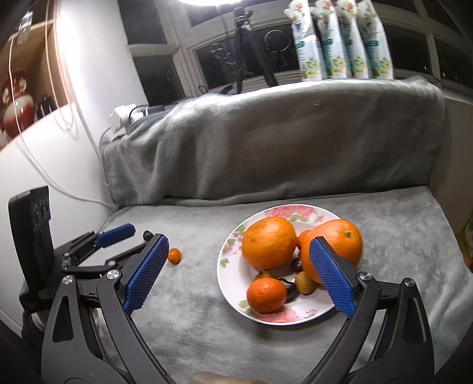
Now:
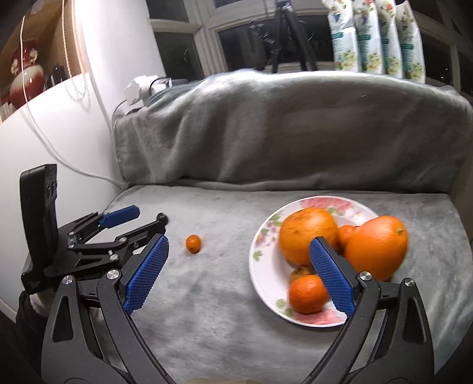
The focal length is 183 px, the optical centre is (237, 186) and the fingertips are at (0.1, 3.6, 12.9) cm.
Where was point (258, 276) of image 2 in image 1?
[224, 281]
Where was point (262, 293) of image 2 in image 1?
[226, 295]
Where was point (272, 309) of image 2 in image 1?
[236, 309]
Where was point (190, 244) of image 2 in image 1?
[171, 256]
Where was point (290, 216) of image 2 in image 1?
[251, 226]
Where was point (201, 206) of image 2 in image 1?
[181, 222]
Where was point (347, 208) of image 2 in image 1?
[311, 214]
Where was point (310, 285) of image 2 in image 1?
[263, 286]
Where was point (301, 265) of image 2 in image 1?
[263, 269]
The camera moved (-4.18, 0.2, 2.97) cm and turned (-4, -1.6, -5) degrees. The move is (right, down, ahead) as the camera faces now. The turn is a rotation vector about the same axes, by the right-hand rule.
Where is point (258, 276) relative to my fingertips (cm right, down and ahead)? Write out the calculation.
In image 1: (224, 281)
Lens distortion: too large to triangulate
Depth ~ 17.9 cm
Right of the camera ~ 2.3 cm
Down from the camera ~ 9.8 cm
Offset = (right, down, depth) - fingertips = (2.3, 9.8, 17.9) - (0.1, 3.6, 12.9) = (2.2, 6.2, 5.0) cm
Between the fingers? no
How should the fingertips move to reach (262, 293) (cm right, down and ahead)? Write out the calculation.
In image 1: (226, 295)
Lens distortion: too large to triangulate
Depth ~ 16.1 cm
Right of the camera ~ 2.5 cm
Down from the camera ~ 10.8 cm
Offset = (right, down, depth) - fingertips = (2.5, 10.8, 16.1) - (0.1, 3.6, 12.9) = (2.4, 7.2, 3.2) cm
Between the fingers? no
